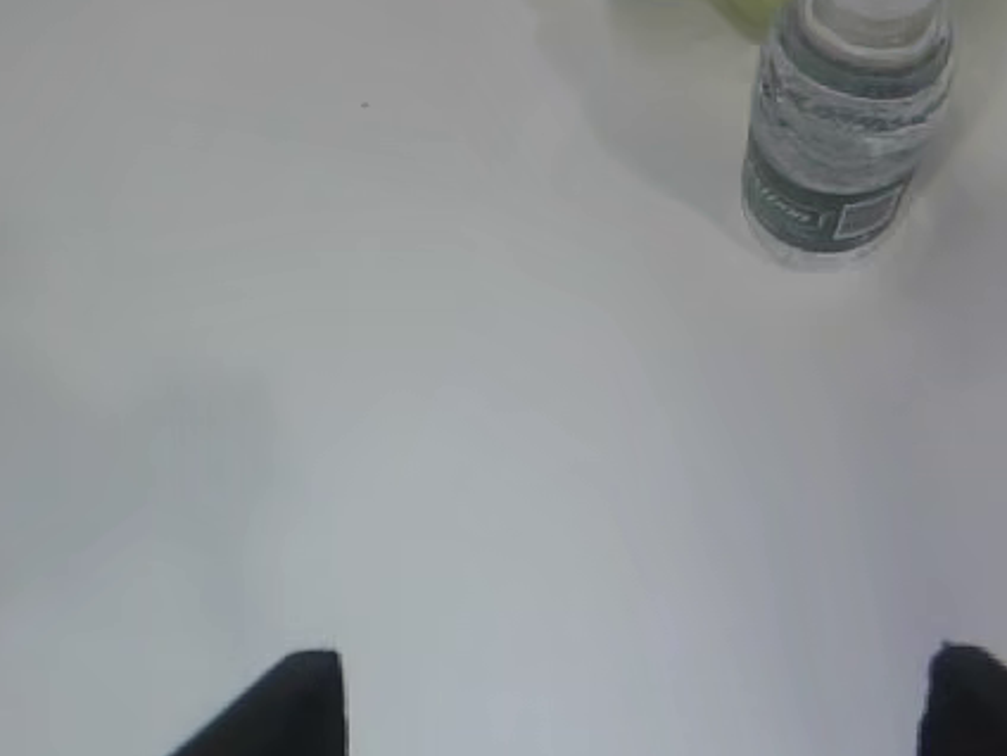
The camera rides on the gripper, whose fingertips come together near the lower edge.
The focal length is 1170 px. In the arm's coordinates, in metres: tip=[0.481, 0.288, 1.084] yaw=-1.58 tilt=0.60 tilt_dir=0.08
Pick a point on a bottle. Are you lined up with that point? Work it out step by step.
Bottle: at (853, 82)
Spot straight below the gripper: (672, 707)
Gap right in the picture ≈ 0.052 m
Gap up in the picture ≈ 0.173 m
Picture right, in the arm's axes = (cos(yaw), sin(yaw)) = (cos(-1.58), sin(-1.58)) = (-0.009, -1.000)
Picture up, in the arm's axes = (-sin(yaw), cos(yaw)) = (1.000, -0.009)
Move = gap right × picture right + gap up × picture up = 0.052 × (-0.009, -1.000) + 0.173 × (1.000, -0.009) = (0.173, -0.054) m
Target = tip + move = (0.481, 0.288) + (0.173, -0.054) = (0.654, 0.234) m
Length of the move = √(0.173² + (-0.054)²) = 0.181 m
Lined up (within 0.02 m)? 0.181 ≥ 0.02, so no
